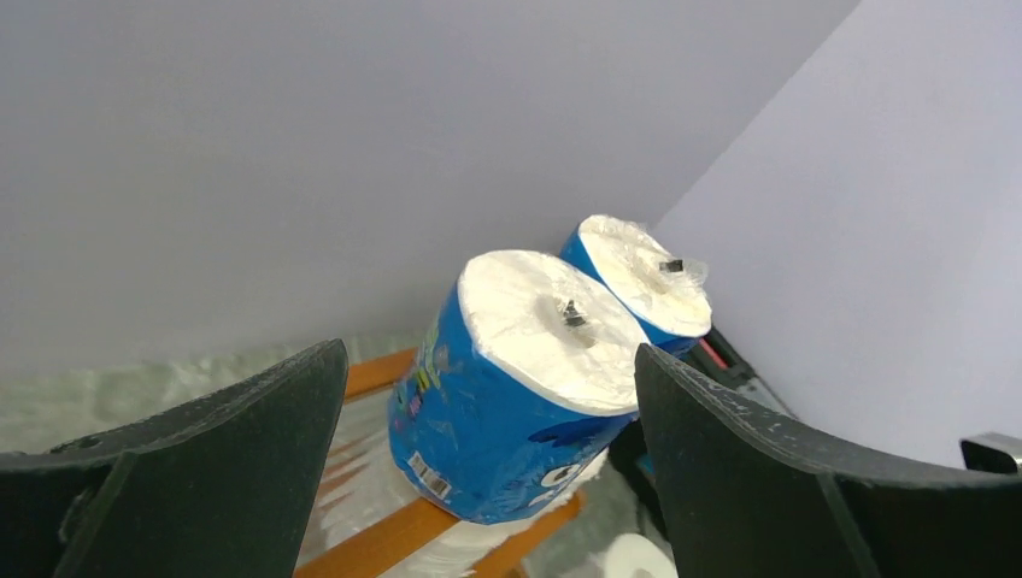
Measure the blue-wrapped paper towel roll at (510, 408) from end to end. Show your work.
Actual size ≈ 13.8 cm
Edges: (450, 511), (588, 277)
Apparent size = √((588 − 450)² + (511 − 277)²) = 272 px
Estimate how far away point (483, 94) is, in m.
0.51
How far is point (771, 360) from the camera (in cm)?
80.8
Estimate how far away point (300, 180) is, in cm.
47.2
